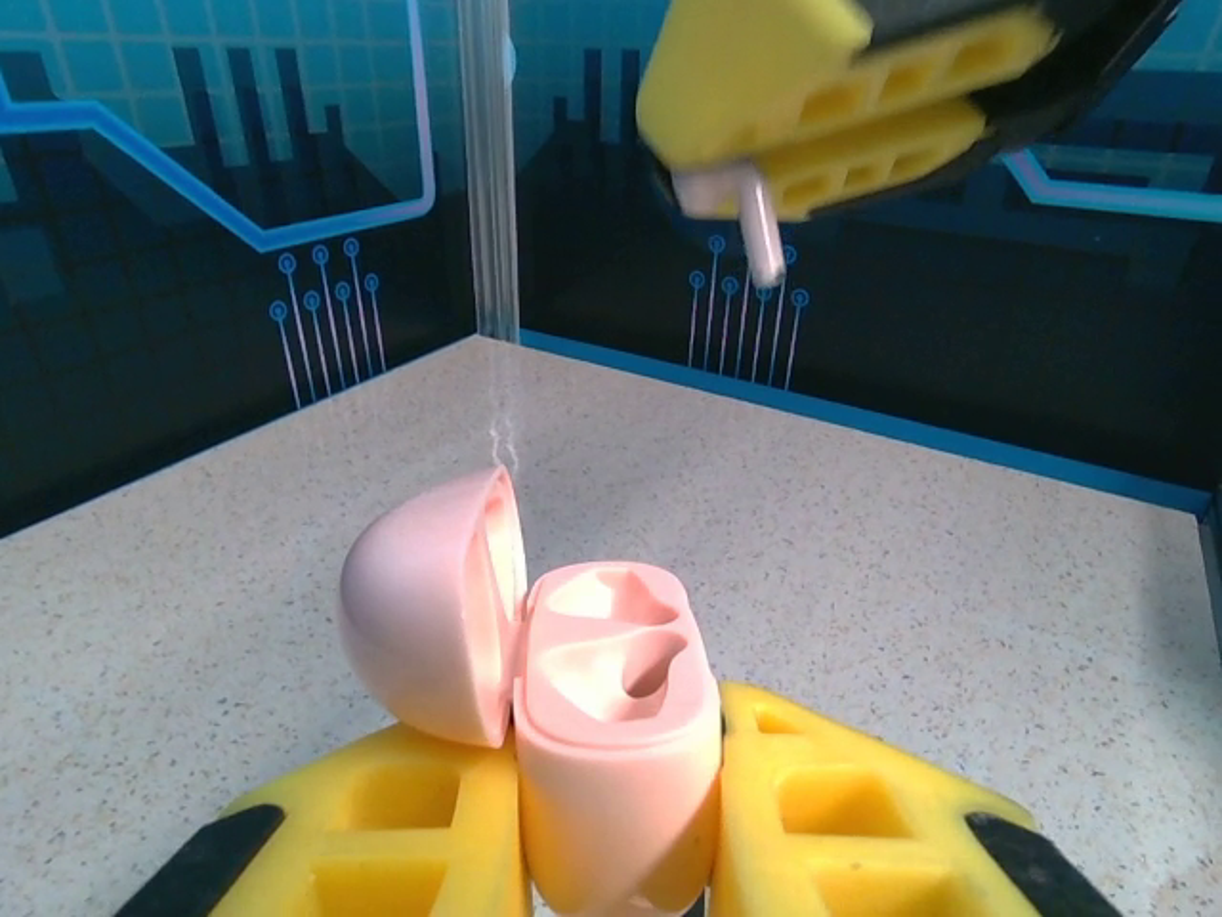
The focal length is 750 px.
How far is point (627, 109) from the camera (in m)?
0.727
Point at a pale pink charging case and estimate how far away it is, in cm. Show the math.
Location: (596, 660)
Opposite edges: (411, 501), (712, 859)
Size in the image = sqrt((712 - 411)^2 + (859 - 501)^2) = 468 px
True size ≈ 4.5 cm
Depth = focal length * true size / size in the image = 750 * 4.5 / 468 = 7.2 cm
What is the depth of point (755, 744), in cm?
7.0
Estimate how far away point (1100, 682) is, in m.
0.399
